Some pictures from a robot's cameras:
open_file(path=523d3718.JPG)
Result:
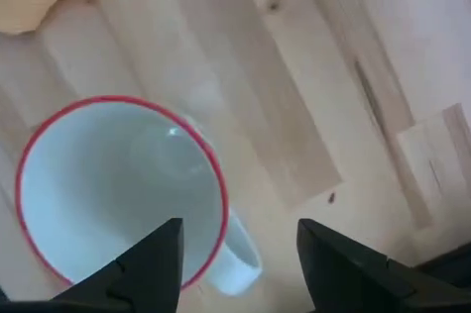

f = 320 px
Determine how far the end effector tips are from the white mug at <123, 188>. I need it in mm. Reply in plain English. The distance from the fingertips to the white mug at <123, 188> is 121 millimetres.
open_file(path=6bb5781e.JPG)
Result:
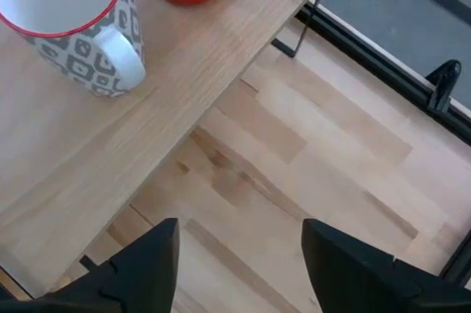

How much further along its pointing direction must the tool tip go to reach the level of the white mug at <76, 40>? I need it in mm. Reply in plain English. To be level with the white mug at <76, 40>, the gripper must still advance 119 millimetres.
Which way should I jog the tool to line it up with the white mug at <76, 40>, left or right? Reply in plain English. Aligning the TCP with the white mug at <76, 40> requires a shift to the left.
